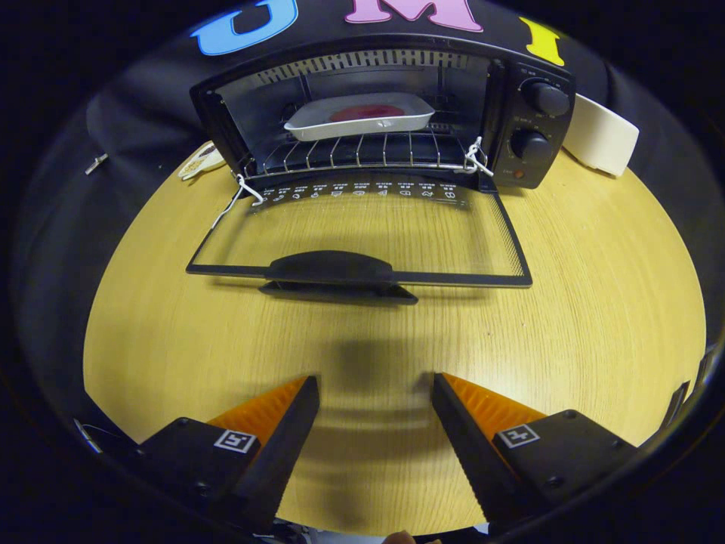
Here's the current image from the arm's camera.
How far apart, point to point, are the dark door handle near column 332, row 267 and pixel column 362, row 297? -> 3.6 cm
How far away from the viewer does the dark door handle near column 332, row 267 sit? -> 16.2 cm
Please tell me the depth of pixel column 442, row 217 as seen from the camera. -> 22.8 cm
How far away does pixel column 526, row 146 sit from the point where this was shot? -> 15.5 cm
